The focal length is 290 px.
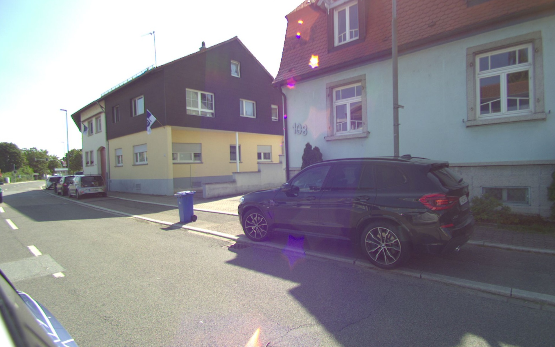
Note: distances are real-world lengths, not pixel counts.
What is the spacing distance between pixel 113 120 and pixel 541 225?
82.8ft

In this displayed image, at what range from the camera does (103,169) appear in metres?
25.3

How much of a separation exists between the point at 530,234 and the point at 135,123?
67.5ft

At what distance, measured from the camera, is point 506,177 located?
6815 mm

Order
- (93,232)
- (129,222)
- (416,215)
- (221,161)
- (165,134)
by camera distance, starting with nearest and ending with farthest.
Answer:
1. (416,215)
2. (93,232)
3. (129,222)
4. (165,134)
5. (221,161)

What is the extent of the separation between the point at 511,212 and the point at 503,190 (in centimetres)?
66

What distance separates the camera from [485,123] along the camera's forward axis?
7.04m

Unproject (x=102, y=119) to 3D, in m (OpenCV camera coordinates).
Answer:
(-14.51, -4.39, 24.45)

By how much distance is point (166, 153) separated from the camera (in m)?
17.3

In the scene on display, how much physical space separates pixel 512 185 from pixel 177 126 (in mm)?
16053

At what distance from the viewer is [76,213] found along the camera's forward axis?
12.2 metres

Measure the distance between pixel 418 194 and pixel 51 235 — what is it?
8.78 metres

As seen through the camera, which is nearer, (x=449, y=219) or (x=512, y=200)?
(x=449, y=219)

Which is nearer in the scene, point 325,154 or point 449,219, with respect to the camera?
point 449,219

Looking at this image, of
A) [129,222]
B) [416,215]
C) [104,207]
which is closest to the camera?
[416,215]

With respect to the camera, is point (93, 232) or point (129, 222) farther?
point (129, 222)

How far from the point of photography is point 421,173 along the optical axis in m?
3.99

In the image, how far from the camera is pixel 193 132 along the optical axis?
2000cm

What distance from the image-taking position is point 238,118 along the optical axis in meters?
21.0

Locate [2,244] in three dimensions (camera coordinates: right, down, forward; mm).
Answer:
(-6258, 1613, 6676)

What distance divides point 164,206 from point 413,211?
11442 mm

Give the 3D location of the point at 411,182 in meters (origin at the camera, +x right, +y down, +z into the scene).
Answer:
(1.98, 0.14, 4.13)

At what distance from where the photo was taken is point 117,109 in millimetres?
22906
